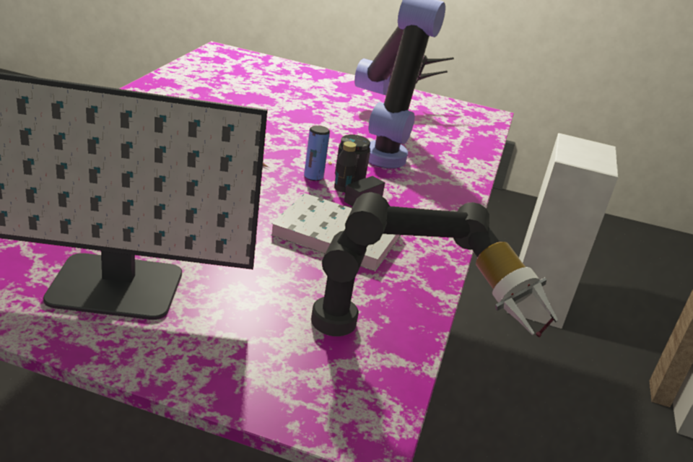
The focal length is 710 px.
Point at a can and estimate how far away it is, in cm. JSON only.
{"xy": [316, 152], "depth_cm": 177.5}
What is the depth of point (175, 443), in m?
2.22
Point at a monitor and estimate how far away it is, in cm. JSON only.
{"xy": [128, 188], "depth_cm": 122.2}
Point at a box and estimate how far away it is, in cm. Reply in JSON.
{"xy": [363, 188], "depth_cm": 172.0}
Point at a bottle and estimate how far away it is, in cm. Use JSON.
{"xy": [346, 167], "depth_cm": 175.2}
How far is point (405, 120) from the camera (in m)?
1.88
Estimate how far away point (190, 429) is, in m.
2.27
